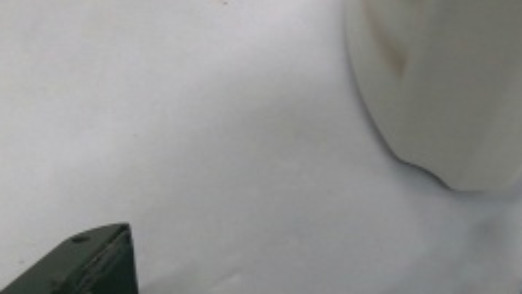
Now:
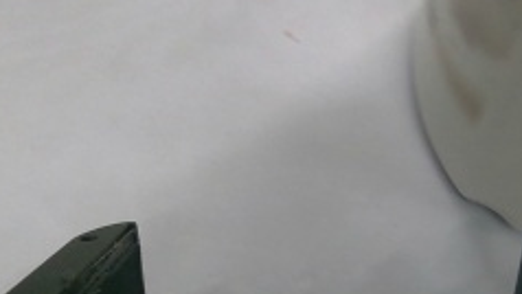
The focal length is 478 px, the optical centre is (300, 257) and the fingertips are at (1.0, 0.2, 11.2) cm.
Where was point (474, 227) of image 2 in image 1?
[416, 191]
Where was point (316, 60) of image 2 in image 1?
[246, 23]
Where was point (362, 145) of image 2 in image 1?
[295, 110]
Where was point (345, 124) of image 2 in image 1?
[276, 88]
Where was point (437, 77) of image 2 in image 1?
[364, 30]
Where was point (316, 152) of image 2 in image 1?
[247, 119]
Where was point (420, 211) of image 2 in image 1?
[357, 177]
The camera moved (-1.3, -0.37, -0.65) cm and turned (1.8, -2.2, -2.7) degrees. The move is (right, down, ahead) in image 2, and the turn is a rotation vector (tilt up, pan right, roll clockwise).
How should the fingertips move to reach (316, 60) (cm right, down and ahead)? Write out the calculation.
In image 1: (246, 23)
Lens distortion: small
With the camera's turn undone = (246, 23) rotated by (-1.8, 2.2, 2.7) degrees = (276, 40)
Parallax in x = 276 - 316 = -40 px
Pixels from centre = 276 - 300 = -24 px
Depth = (focal length · move right - pixels from centre · move ahead) / parallax = (478 · (-1.3) - (-24) · (-0.65)) / (-40) = (-621.4 - 15.6) / (-40) = -637 / (-40) = 15.9 cm
Right of the camera = (x - centre x) · depth / focal length = (316 - 300) · 15.9 / 478 = 0.5 cm
Down from the camera = (y - centre y) · depth / focal length = (60 - 257) · 15.9 / 478 = -6.6 cm
Offset = (right, down, depth) - fingertips = (0.5, -6.6, 15.9) - (1.0, 0.2, 11.2) = (-0.5, -6.8, 4.7) cm
Would the fingertips close on that exact spot? no
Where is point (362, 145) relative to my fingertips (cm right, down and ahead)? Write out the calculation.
In image 1: (295, 110)
Lens distortion: small
With the camera's turn undone = (295, 110) rotated by (-1.8, 2.2, 2.7) degrees = (320, 127)
Parallax in x = 320 - 362 = -42 px
Pixels from centre = 320 - 300 = 20 px
Depth = (focal length · move right - pixels from centre · move ahead) / parallax = (478 · (-1.3) - 20 · (-0.65)) / (-42) = (-621.4 - (-13)) / (-42) = -608.4 / (-42) = 14.5 cm
Right of the camera = (x - centre x) · depth / focal length = (362 - 300) · 14.5 / 478 = 1.9 cm
Down from the camera = (y - centre y) · depth / focal length = (145 - 257) · 14.5 / 478 = -3.4 cm
Offset = (right, down, depth) - fingertips = (1.9, -3.4, 14.5) - (1.0, 0.2, 11.2) = (0.9, -3.6, 3.3) cm
Would the fingertips close on that exact spot? no
